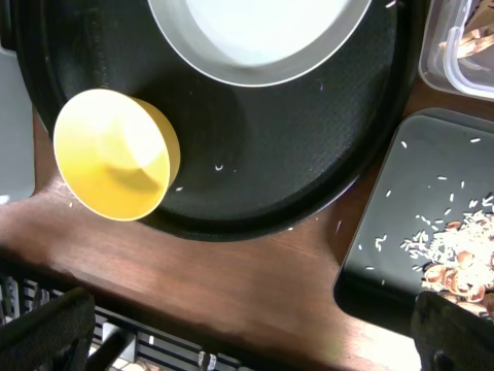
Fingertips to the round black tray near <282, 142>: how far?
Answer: The round black tray near <282, 142> is 22.3 cm away.
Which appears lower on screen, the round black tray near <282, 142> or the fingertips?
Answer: The fingertips are lower in the picture.
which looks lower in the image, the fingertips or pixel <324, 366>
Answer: Pixel <324, 366> is lower in the image.
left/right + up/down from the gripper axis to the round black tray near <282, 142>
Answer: The in-plane displacement from the gripper axis to the round black tray near <282, 142> amounts to 2.7 cm to the right and 2.1 cm down.
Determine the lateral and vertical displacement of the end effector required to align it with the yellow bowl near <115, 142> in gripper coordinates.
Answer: Aligning the claw with the yellow bowl near <115, 142> in the gripper frame takes 14.0 cm to the left and 3.1 cm down.
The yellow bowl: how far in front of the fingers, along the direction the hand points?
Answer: About 25.4 cm.
